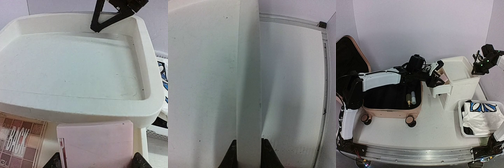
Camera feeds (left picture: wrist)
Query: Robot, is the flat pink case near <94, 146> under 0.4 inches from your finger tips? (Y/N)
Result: N
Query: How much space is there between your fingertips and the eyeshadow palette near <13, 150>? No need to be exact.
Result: 5 inches
